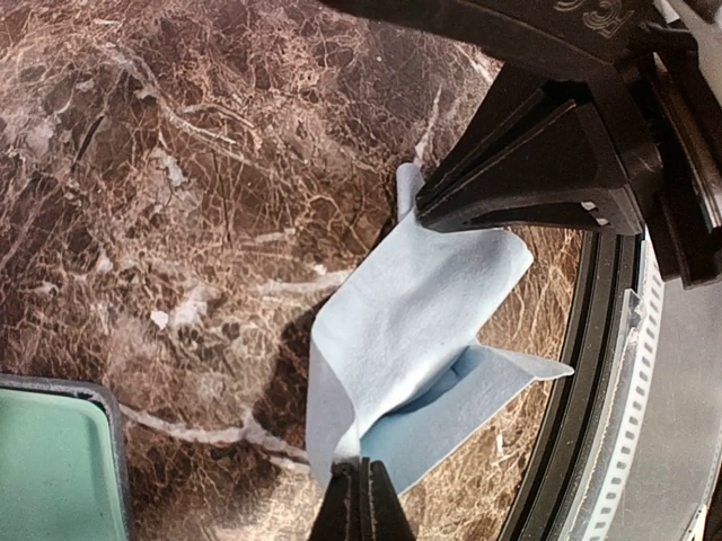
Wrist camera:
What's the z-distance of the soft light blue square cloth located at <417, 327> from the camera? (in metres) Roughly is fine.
About 0.13 m.

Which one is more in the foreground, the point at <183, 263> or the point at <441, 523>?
The point at <183, 263>.

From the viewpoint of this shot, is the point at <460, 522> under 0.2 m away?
Yes.

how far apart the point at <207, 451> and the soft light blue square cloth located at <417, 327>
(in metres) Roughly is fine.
About 0.08 m.

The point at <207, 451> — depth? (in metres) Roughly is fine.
About 0.11 m.

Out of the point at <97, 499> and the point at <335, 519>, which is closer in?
The point at <335, 519>.

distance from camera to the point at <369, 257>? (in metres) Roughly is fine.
About 0.14 m.

